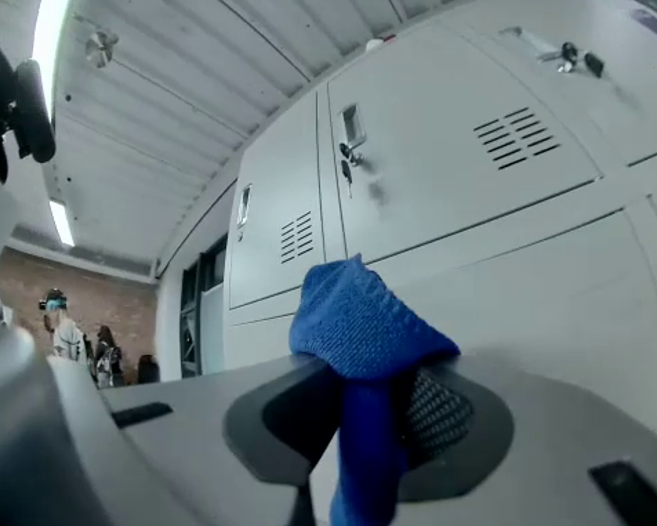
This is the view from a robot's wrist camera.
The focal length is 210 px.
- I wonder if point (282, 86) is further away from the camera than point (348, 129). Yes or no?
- Yes.
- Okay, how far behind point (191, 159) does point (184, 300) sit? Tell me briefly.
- About 176.5 cm.
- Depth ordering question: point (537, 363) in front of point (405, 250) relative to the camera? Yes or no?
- Yes.
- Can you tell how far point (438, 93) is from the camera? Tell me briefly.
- It's 18.9 cm away.
